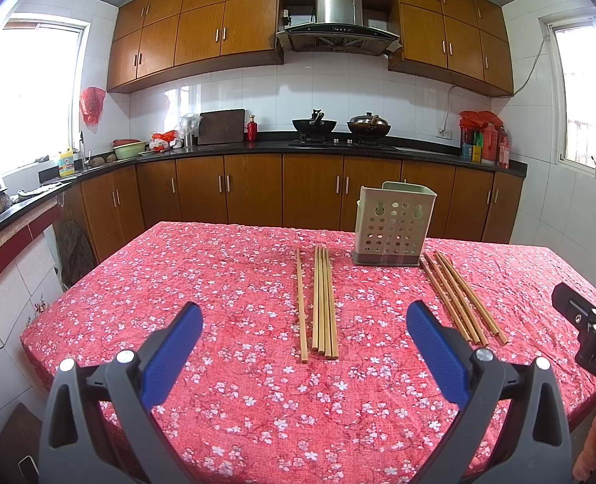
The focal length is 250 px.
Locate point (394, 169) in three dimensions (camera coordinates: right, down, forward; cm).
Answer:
(61.3, -46.2, 143.5)

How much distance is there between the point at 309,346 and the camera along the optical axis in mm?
267

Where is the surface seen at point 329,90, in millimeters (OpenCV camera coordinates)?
(249, -1245, 1738)

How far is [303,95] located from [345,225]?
113.6 centimetres

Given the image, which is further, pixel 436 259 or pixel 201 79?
pixel 201 79

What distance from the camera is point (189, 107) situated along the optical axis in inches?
73.06

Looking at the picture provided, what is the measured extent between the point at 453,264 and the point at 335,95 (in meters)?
1.818

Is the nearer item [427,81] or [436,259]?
[436,259]

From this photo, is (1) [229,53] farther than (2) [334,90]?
No

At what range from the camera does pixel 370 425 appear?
0.557 ft

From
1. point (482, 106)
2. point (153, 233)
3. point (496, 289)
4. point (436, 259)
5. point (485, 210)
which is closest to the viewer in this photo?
point (496, 289)

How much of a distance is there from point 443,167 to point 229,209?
1489 mm

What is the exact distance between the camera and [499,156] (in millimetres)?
1409

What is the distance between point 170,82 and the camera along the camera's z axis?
175.0cm

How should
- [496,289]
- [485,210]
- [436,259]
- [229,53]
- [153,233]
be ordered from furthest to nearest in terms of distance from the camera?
[485,210] → [229,53] → [153,233] → [436,259] → [496,289]

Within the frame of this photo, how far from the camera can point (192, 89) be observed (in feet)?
5.864

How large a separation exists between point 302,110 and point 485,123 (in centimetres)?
159.1

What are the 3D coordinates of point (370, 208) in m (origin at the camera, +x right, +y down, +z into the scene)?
(0.119, -0.054, 0.387)

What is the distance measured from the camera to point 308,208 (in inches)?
62.56

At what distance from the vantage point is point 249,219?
1647 millimetres

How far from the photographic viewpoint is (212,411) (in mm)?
181

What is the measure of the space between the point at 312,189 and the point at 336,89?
0.969 m

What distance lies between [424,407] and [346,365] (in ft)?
0.326
